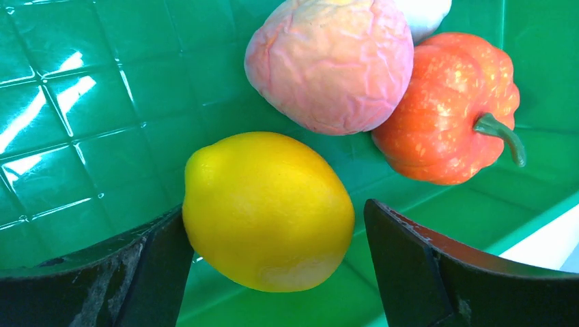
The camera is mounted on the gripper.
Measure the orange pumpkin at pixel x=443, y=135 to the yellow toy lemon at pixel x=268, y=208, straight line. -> 3.7 inches.
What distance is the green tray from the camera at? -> 5.0 inches.
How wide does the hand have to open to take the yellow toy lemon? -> 2.7 inches.
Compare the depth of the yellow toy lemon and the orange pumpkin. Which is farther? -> The orange pumpkin.
